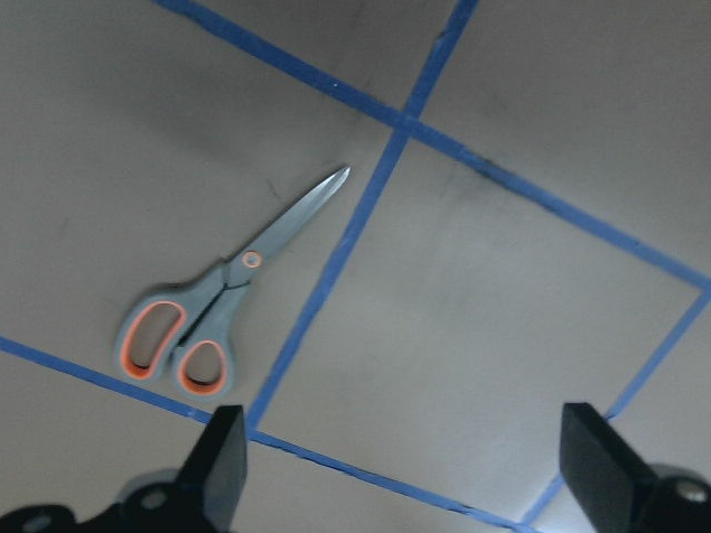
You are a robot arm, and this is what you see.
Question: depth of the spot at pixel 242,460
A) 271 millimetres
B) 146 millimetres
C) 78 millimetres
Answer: B

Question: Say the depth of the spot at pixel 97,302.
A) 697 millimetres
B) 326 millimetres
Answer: B

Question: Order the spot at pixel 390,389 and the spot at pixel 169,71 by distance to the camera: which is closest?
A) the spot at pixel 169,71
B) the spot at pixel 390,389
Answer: A

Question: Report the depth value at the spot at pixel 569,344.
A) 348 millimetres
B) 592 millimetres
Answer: A

